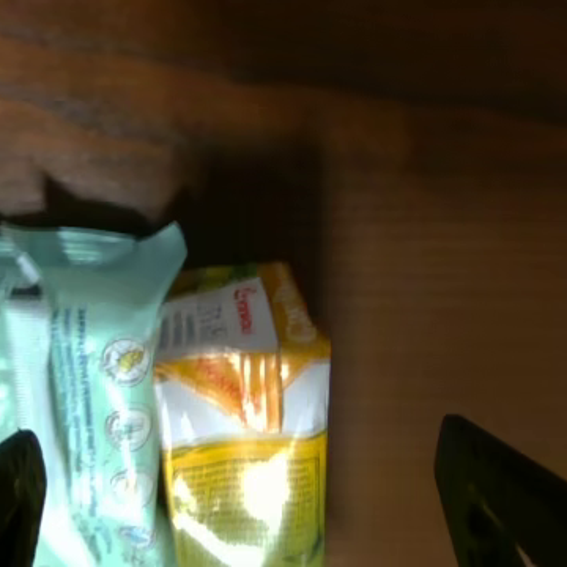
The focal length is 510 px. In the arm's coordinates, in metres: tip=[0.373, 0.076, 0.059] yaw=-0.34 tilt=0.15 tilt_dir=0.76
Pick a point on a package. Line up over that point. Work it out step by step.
Package: pixel (243, 348)
Where the gripper would land: (221, 423)
Error right in the picture ≈ 0.005 m
Error up in the picture ≈ 0.017 m
Picture right, in the arm's axes = (cos(yaw), sin(yaw)) = (cos(-0.34), sin(-0.34)) = (0.943, -0.333)
Picture up, in the arm's axes = (-sin(yaw), cos(yaw)) = (0.333, 0.943)
Move = error right * picture right + error up * picture up = 0.005 * (0.943, -0.333) + 0.017 * (0.333, 0.943) = (0.010, 0.014) m
Target = tip + move = (0.373, 0.076) + (0.010, 0.014) = (0.383, 0.090) m
Distance to move = sqrt(0.010^2 + 0.014^2) = 0.017 m
Lined up already (within 0.02 m)? 0.017 < 0.02, so yes
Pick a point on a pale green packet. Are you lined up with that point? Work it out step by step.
Pale green packet: pixel (107, 274)
Where the gripper would land: (221, 423)
Error right in the picture ≈ -0.027 m
Error up in the picture ≈ 0.023 m
Picture right, in the arm's axes = (cos(yaw), sin(yaw)) = (cos(-0.34), sin(-0.34)) = (0.943, -0.333)
Picture up, in the arm's axes = (-sin(yaw), cos(yaw)) = (0.333, 0.943)
Move = error right * picture right + error up * picture up = -0.027 * (0.943, -0.333) + 0.023 * (0.333, 0.943) = (-0.018, 0.031) m
Target = tip + move = (0.373, 0.076) + (-0.018, 0.031) = (0.355, 0.107) m
Distance to move = sqrt((-0.018)^2 + 0.031^2) = 0.036 m
Lined up (within 0.02 m)? 0.036 >= 0.02, so no
